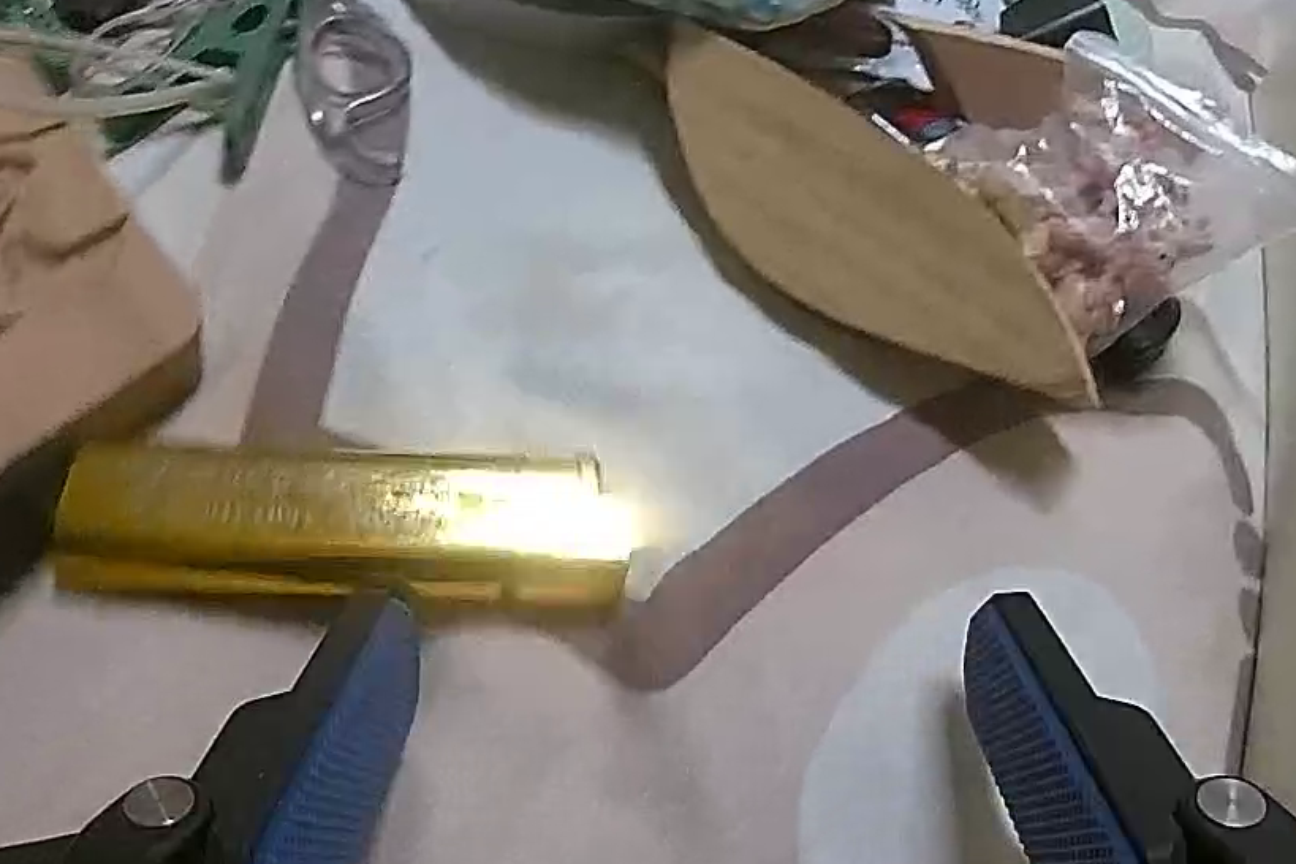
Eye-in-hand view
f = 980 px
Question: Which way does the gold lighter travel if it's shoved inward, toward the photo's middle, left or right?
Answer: right

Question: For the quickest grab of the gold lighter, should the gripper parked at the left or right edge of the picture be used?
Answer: left

